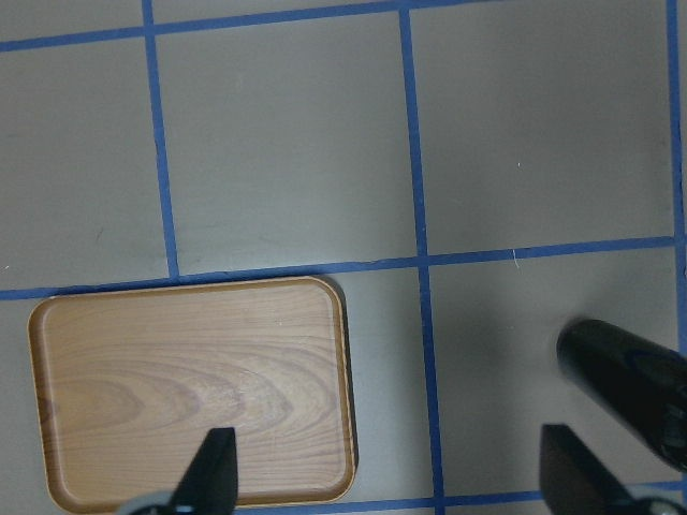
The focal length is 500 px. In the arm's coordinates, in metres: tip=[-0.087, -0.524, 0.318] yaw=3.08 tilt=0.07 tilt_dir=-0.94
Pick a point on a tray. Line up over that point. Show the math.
Tray: at (140, 370)
Going straight down, the gripper lands at: (374, 300)
Gap right in the picture ≈ -0.233 m
Gap up in the picture ≈ -0.068 m
Picture right, in the arm's axes = (cos(yaw), sin(yaw)) = (cos(3.08), sin(3.08)) = (-0.998, 0.062)
Picture up, in the arm's axes = (-sin(yaw), cos(yaw)) = (-0.062, -0.998)
Move = gap right × picture right + gap up × picture up = -0.233 × (-0.998, 0.062) + (-0.068) × (-0.062, -0.998) = (0.237, 0.053) m
Target = tip + move = (-0.087, -0.524) + (0.237, 0.053) = (0.150, -0.471) m
Distance to move = √(0.237² + 0.053²) = 0.243 m
Lined up before moving (within 0.02 m)? 0.243 ≥ 0.02, so no
